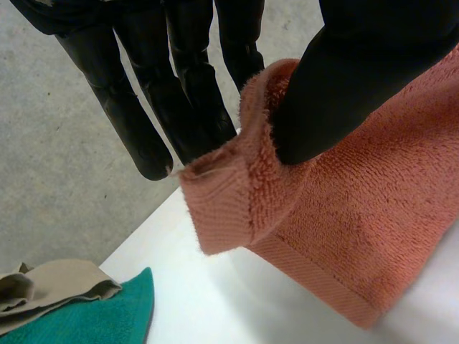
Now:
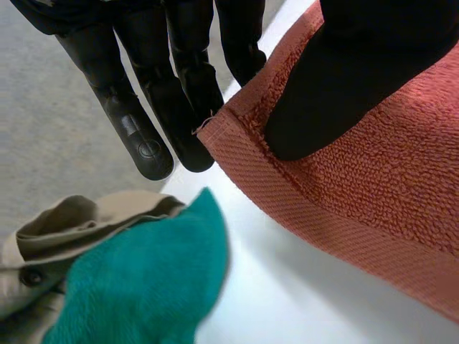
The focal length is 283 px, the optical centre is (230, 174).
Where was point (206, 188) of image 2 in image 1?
[147, 269]
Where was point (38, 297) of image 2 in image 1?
out of view
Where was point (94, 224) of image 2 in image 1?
[25, 302]
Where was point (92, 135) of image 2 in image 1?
[57, 190]
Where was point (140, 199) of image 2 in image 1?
[79, 275]
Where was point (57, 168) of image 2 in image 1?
[12, 216]
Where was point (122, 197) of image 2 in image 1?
[64, 268]
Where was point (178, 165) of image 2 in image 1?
[134, 230]
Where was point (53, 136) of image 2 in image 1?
[18, 186]
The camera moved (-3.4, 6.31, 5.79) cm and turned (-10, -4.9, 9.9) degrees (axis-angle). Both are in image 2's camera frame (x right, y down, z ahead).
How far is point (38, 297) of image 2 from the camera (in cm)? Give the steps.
Match in image 1: out of view, so can't triangulate
Depth by eye ≈ 23.4 cm
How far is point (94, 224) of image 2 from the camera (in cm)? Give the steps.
Match in image 1: (25, 302)
Lens distortion: small
With the camera's turn undone = (25, 302) rotated by (10, 4.9, -9.9) degrees = (89, 269)
Shift in y = 269 − 224 = 45 px
Pixels from centre = 269 − 174 = 95 px
Depth = (focal length × move down − pixels from centre × move ahead) / shift = (283 × 6.31 − 95 × 5.79) / 45 = (1785.73 − 550.05) / 45 = 1235.68 / 45 = 27.5 cm
